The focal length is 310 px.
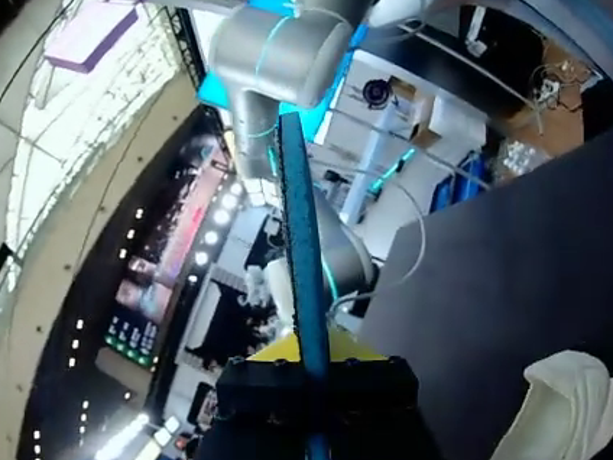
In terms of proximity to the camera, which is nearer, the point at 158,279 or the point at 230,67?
the point at 230,67

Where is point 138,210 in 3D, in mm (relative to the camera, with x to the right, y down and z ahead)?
(-3572, -364, 5776)

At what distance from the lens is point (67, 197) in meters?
4.43

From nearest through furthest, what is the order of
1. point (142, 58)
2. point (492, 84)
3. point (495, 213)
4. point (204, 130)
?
1. point (495, 213)
2. point (492, 84)
3. point (142, 58)
4. point (204, 130)

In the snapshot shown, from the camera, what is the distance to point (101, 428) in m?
4.69

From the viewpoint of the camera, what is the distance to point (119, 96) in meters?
4.38

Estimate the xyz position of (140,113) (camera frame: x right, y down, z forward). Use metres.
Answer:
(-3.290, -2.222, 5.068)

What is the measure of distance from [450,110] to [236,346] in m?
4.91

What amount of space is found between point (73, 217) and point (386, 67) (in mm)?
5840

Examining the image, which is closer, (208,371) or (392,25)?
(392,25)

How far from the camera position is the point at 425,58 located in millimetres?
1617

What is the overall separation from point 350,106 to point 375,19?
3.39 metres

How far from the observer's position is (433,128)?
1823mm

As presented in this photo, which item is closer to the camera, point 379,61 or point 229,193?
point 379,61

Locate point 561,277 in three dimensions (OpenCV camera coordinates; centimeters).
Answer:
(32.3, 6.7, 28.6)

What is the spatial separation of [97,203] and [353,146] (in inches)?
188.12

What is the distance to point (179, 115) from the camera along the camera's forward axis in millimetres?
5632

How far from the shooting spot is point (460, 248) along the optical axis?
1.934ft

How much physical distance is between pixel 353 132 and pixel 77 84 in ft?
14.85

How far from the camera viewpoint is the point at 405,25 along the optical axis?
134.9 cm

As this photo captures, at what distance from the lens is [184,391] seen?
533.5cm

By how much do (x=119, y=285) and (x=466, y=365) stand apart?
6.86m

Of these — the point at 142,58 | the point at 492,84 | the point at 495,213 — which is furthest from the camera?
the point at 142,58
